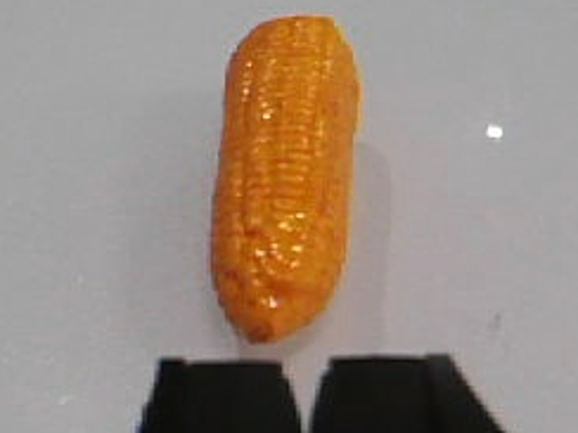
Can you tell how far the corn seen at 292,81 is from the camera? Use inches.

Depth: 14.2 in.

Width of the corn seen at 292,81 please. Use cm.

I'd put it at 3.8 cm.

